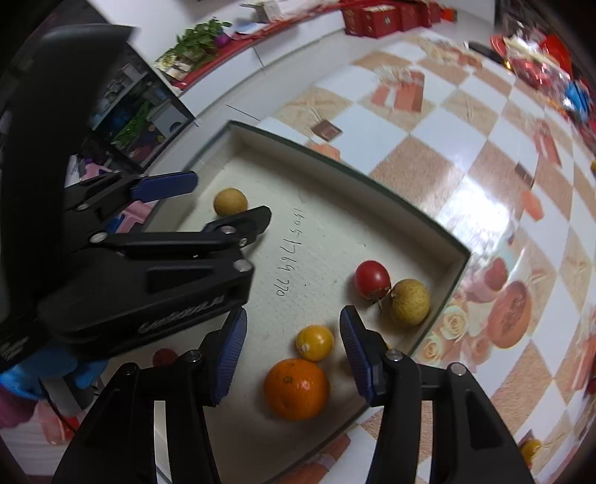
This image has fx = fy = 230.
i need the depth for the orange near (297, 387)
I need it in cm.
Roughly 10.5 cm.
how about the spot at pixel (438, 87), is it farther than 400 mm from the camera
no
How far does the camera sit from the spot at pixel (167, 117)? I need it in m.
It's roughly 1.015 m from the lens.
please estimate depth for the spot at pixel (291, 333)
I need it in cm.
I'd estimate 14.5 cm.
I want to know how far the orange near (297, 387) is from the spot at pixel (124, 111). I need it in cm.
Roughly 148.2 cm.
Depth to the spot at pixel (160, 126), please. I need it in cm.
Estimated at 103.0 cm.
